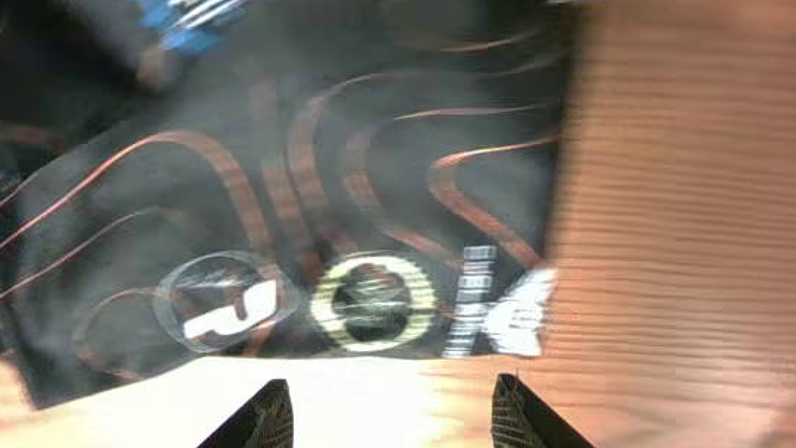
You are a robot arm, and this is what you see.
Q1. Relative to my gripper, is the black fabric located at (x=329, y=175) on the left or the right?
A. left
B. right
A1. A.

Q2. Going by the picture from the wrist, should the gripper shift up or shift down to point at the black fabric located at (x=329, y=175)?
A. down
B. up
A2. B.

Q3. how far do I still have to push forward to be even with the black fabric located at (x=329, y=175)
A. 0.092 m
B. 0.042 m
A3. A.

